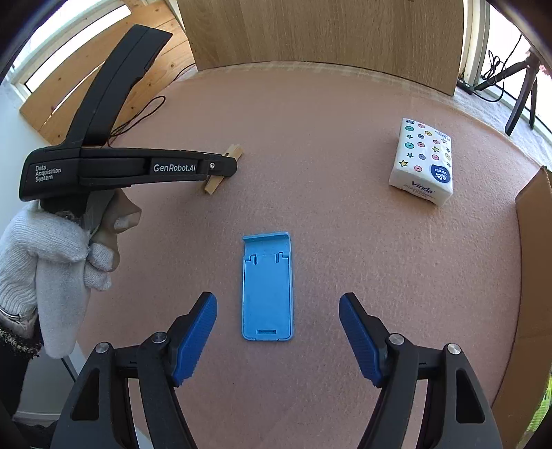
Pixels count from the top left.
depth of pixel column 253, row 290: 0.150 metres
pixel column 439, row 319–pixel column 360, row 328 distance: 0.088 metres
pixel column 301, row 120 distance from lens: 0.212 metres
